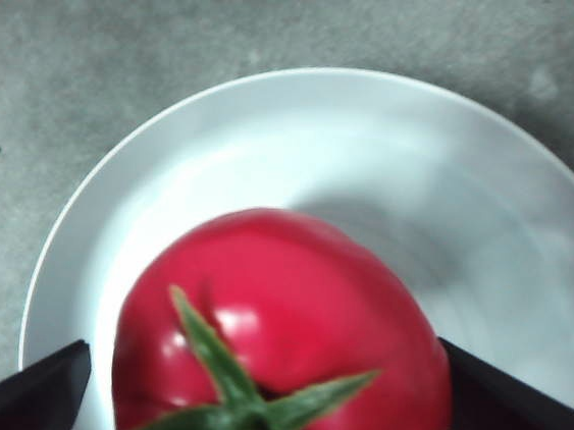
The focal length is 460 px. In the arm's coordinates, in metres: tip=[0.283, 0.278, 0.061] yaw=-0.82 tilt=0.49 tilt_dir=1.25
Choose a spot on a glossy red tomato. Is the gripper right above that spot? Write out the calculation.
Glossy red tomato: pixel (281, 335)
Where the gripper would land: (262, 353)
Offset right in the image: about 0.012 m
Offset up in the image: about 0.010 m
Image right, in the arm's axes = (cos(yaw), sin(yaw)) = (cos(-0.82), sin(-0.82)) = (0.682, -0.731)
Image up, in the arm's axes = (-sin(yaw), cos(yaw)) = (0.731, 0.682)
Move = offset right * image right + offset up * image up = 0.012 * (0.682, -0.731) + 0.010 * (0.731, 0.682) = (0.015, -0.002) m
New position = tip + move = (0.283, 0.278) + (0.015, -0.002) = (0.298, 0.276) m
Length of the move = sqrt(0.015^2 + (-0.002)^2) = 0.015 m
Lined up (within 0.02 m)? 0.015 < 0.02, so yes
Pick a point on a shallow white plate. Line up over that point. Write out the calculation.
Shallow white plate: pixel (178, 172)
Where the gripper would land: (262, 353)
Offset right in the image: about -0.033 m
Offset up in the image: about 0.054 m
Image right, in the arm's axes = (cos(yaw), sin(yaw)) = (cos(-0.82), sin(-0.82)) = (0.682, -0.731)
Image up, in the arm's axes = (-sin(yaw), cos(yaw)) = (0.731, 0.682)
Move = offset right * image right + offset up * image up = -0.033 * (0.682, -0.731) + 0.054 * (0.731, 0.682) = (0.017, 0.061) m
New position = tip + move = (0.283, 0.278) + (0.017, 0.061) = (0.300, 0.339) m
Length of the move = sqrt(0.017^2 + 0.061^2) = 0.063 m
Lined up before moving (within 0.02 m)? 0.063 >= 0.02, so no
